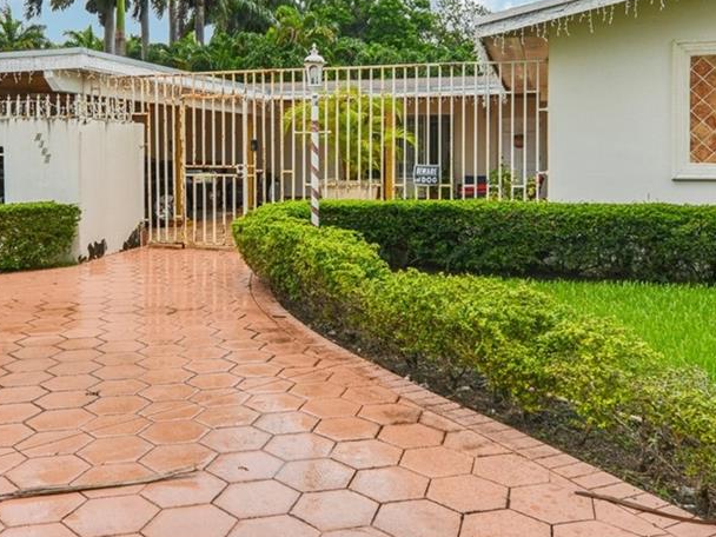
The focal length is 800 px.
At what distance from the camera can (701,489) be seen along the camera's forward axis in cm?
342

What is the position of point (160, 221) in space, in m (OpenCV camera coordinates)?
(-3.37, -0.84, 13.46)

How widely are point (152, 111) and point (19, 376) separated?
7231 millimetres

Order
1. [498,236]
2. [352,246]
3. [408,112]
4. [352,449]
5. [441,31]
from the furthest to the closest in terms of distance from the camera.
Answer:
[441,31], [408,112], [498,236], [352,246], [352,449]

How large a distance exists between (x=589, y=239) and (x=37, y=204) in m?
6.28

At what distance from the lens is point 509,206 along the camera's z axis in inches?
339

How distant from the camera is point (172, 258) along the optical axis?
34.8 ft

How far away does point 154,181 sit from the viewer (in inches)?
498

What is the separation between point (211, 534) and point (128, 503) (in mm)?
449

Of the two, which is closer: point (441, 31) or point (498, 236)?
point (498, 236)

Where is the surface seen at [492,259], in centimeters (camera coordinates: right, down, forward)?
(140, -14, 861)

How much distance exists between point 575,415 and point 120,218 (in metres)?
8.29

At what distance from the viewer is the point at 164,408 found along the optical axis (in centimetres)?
454

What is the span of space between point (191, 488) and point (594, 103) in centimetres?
695

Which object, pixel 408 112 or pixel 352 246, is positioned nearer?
pixel 352 246

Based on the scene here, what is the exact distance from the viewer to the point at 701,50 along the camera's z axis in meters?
8.45

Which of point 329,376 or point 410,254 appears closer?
point 329,376

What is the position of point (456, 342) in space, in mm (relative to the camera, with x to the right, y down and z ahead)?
(539, 385, 4629)

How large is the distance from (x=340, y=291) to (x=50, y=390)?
2.10 meters

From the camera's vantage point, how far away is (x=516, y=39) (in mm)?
9580

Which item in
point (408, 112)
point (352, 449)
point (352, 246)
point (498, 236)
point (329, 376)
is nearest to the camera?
point (352, 449)

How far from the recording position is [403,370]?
5.28m

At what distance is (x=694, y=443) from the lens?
3.31 metres
